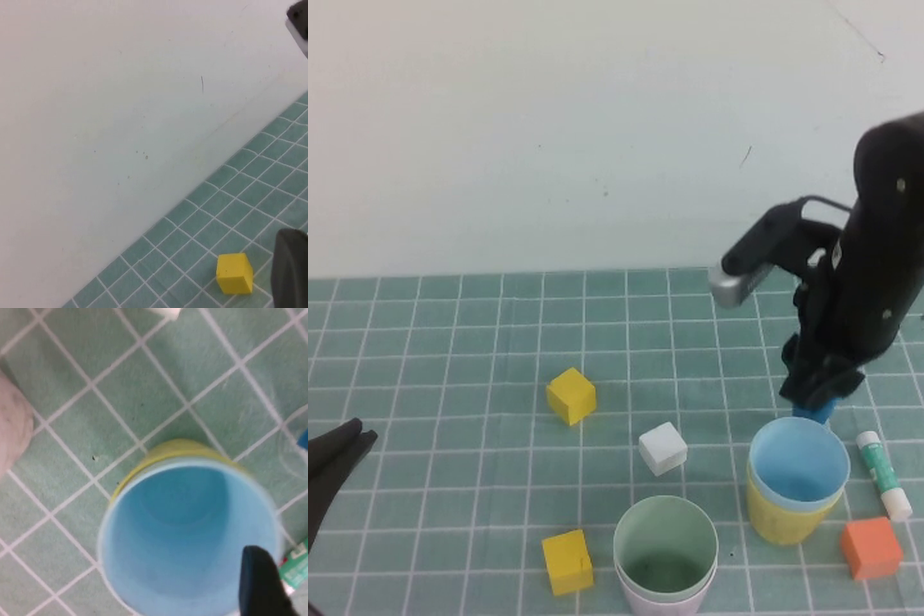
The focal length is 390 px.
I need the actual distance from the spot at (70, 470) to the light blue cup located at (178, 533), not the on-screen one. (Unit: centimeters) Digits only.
8.6
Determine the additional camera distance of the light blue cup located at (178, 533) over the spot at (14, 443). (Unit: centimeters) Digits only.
5.8
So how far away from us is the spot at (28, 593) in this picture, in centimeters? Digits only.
29.7
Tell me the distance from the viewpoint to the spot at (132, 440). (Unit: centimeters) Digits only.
25.5
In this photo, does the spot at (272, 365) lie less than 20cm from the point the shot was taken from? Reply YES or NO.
NO
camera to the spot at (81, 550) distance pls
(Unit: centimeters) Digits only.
28.9
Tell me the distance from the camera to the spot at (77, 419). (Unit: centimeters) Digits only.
25.3
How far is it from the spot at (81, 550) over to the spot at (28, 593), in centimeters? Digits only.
5.4
